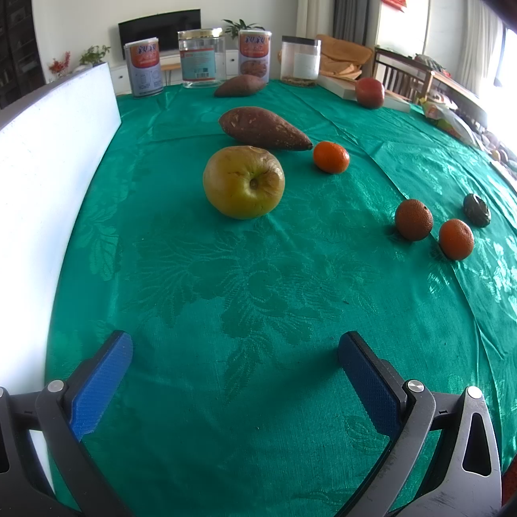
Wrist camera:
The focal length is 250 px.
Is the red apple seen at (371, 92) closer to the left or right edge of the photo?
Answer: Right
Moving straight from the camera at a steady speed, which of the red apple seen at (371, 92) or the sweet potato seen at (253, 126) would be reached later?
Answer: The red apple
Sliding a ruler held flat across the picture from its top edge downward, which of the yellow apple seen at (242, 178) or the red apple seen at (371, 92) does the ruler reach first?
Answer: The red apple
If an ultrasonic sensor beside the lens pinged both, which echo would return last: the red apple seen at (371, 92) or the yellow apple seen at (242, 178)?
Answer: The red apple
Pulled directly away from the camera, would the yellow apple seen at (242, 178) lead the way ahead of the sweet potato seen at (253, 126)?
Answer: No
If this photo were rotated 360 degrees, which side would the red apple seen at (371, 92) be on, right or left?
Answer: Right
